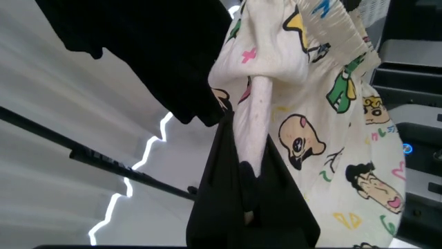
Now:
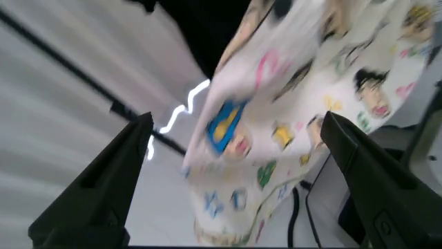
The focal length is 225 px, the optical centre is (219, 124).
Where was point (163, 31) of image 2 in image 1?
[124, 66]
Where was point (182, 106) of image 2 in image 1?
[155, 137]
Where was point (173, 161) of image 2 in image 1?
[152, 194]
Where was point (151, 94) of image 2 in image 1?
[121, 129]
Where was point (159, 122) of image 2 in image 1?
[134, 157]
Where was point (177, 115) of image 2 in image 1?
[150, 146]
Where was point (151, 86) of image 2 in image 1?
[119, 121]
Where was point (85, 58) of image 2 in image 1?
[45, 104]
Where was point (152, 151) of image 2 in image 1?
[130, 187]
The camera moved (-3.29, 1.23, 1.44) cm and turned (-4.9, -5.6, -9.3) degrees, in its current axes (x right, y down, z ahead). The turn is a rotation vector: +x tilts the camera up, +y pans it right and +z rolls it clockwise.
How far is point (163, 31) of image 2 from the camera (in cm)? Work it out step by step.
Same point in image 1: (124, 66)
Lens distortion: small
Without the rotation = (124, 66) rotated by (4.9, 5.6, 9.3) degrees = (159, 34)
Parallax in x = 159 - 163 = -4 px, too small to triangulate
Depth: about 138.2 cm
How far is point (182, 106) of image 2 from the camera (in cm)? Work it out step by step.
Same point in image 1: (155, 137)
Lens distortion: small
Without the rotation = (155, 137) rotated by (4.9, 5.6, 9.3) degrees = (178, 109)
Parallax in x = 178 - 182 = -4 px, too small to triangulate
Depth: about 157.6 cm
